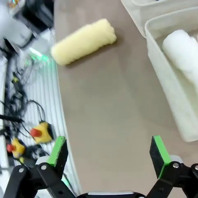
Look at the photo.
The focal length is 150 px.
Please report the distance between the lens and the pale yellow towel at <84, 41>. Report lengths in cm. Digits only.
43.2
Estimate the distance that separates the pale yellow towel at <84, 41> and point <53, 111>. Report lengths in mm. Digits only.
388
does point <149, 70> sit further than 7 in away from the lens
Yes
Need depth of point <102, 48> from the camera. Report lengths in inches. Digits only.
18.8
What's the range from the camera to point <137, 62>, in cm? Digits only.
41.2
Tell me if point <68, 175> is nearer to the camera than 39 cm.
No
